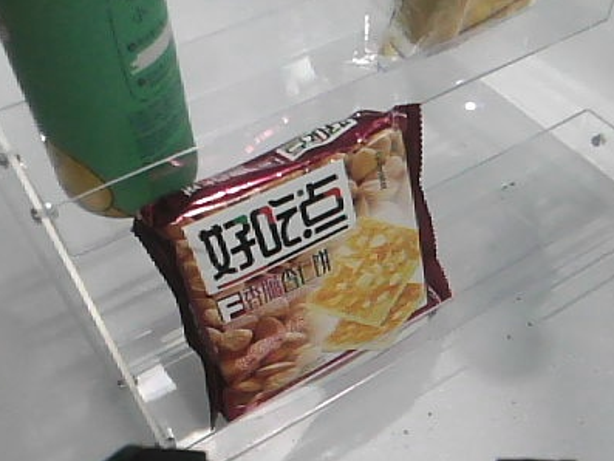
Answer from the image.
Operator: If a cursor moved straight across the picture from left to right, would it pass the maroon-edged cracker packet located at <296, 260> before the green bottle located at <93, 56>?
Robot: no
Operator: Of the maroon-edged cracker packet located at <296, 260> and the green bottle located at <93, 56>, how many sit further left in the photo than the green bottle located at <93, 56>: one or none?
Robot: none
Operator: Taking image rows numbered from the bottom, is the row of the green bottle located at <93, 56> minus the row of the maroon-edged cracker packet located at <296, 260> positive or negative?
Robot: positive
